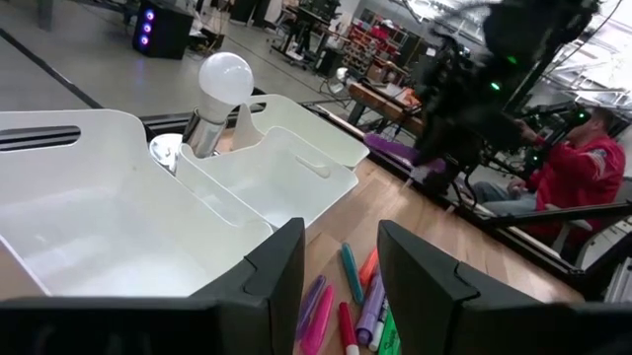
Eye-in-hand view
i need the depth for the surface at (412,238)
A rough figure will do.
Answer:
0.09 m
Is the surface at (349,177) less than 0.6 m out from the lens? Answer yes or no.
Answer:
yes
Could you estimate how far the surface at (612,246) is from the camera? A rough figure will do.
Answer:
0.65 m
What's the camera's distance to the surface at (191,319)? A rough figure will do.
Answer:
0.03 m
Which is farther from the spot the photo was taken from, the surface at (238,86) or the surface at (66,220)?
Answer:
the surface at (238,86)
How far away does the surface at (596,215) sit from the point where this was shot? A rough figure will do.
Answer:
0.62 m
